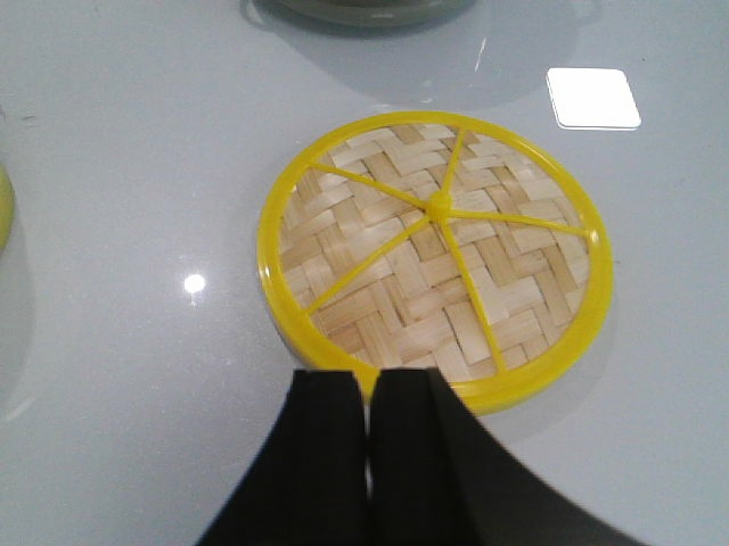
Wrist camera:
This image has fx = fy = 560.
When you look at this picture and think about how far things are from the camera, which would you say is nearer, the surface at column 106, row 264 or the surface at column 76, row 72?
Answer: the surface at column 106, row 264
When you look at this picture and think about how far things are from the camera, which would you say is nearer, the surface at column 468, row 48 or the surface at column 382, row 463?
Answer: the surface at column 382, row 463
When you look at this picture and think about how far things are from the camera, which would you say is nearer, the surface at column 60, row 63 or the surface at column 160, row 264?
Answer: the surface at column 160, row 264
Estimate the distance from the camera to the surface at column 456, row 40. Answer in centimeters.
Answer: 48.6 cm
